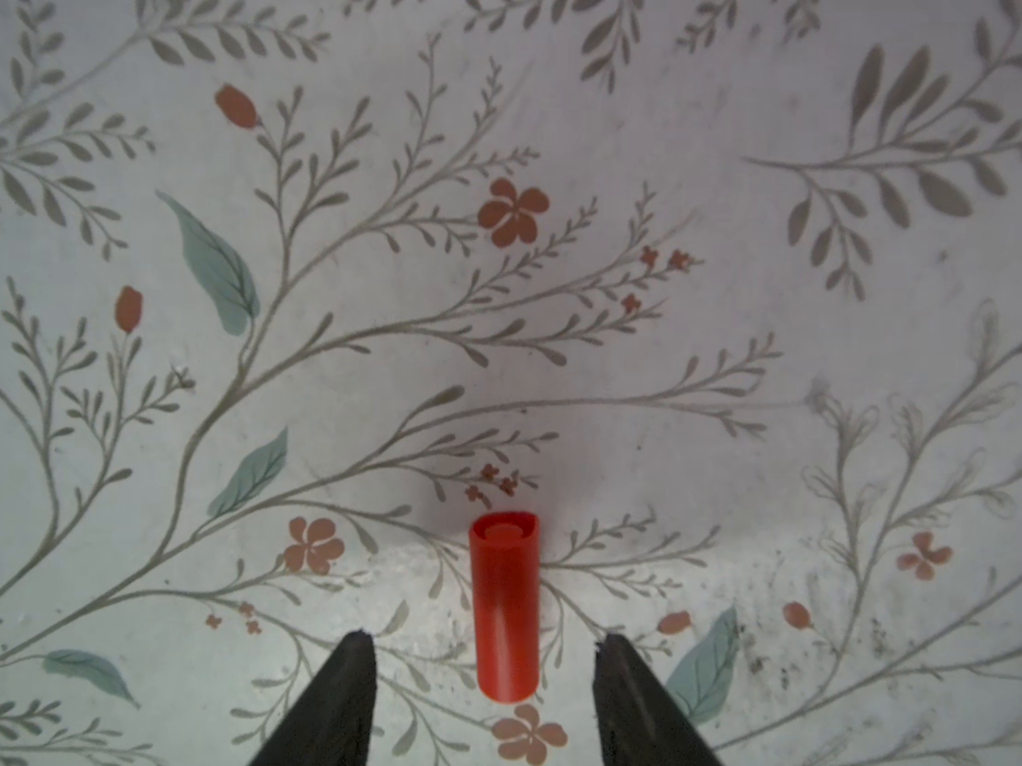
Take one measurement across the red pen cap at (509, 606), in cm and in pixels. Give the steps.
Actual size ≈ 1.5 cm
Endpoints: (473, 608), (538, 606)
Apparent size = √((538 − 473)² + (608 − 606)²) = 65 px
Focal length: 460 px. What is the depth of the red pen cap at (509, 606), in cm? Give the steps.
Distance from the camera = focal length × actual size ÷ apparent size = 460 × 1.5 ÷ 65 = 10.6 cm
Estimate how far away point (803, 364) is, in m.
0.106
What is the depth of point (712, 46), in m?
0.096
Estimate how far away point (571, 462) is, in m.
0.112
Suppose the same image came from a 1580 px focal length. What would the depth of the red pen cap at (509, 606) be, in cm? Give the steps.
Distance from the camera = focal length × actual size ÷ apparent size = 1580 × 1.5 ÷ 65 = 36.5 cm
